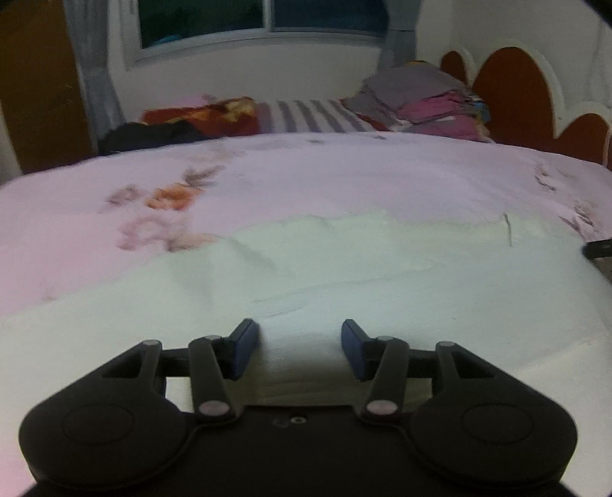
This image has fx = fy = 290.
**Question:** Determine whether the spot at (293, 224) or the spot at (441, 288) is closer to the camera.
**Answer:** The spot at (441, 288).

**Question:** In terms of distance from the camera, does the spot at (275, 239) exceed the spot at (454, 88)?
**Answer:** No.

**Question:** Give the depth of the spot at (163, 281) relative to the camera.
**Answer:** About 18.3cm.

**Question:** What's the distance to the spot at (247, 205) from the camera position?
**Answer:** About 24.5cm.

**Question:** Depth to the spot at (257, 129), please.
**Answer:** About 99.3cm.

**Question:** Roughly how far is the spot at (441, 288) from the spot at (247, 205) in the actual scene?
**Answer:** About 17.3cm.

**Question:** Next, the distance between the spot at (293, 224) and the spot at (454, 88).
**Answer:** About 134.4cm.

